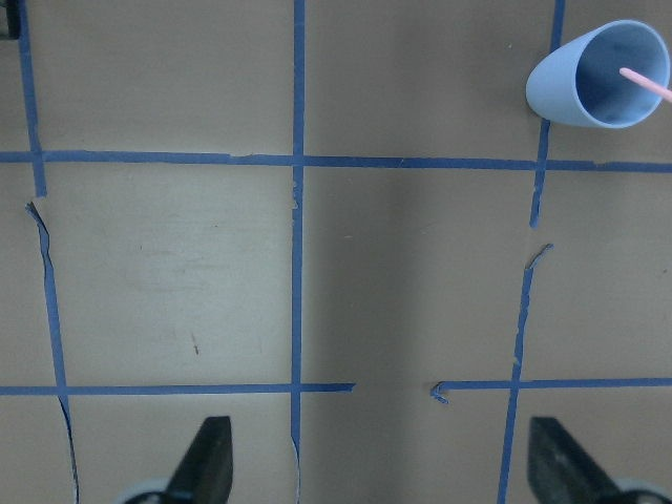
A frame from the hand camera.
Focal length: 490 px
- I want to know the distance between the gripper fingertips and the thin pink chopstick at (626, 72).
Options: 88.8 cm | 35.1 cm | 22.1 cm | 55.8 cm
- 35.1 cm
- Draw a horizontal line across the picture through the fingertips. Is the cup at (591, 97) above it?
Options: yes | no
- yes
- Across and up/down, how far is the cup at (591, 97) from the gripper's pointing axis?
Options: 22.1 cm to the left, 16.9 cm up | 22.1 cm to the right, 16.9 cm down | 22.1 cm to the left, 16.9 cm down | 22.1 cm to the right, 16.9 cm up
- 22.1 cm to the right, 16.9 cm up
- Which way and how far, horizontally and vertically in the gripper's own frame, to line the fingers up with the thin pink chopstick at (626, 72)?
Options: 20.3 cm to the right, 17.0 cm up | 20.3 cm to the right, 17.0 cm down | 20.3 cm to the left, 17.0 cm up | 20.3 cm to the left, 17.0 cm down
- 20.3 cm to the right, 17.0 cm up
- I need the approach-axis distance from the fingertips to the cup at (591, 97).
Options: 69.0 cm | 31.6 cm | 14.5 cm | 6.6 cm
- 31.6 cm
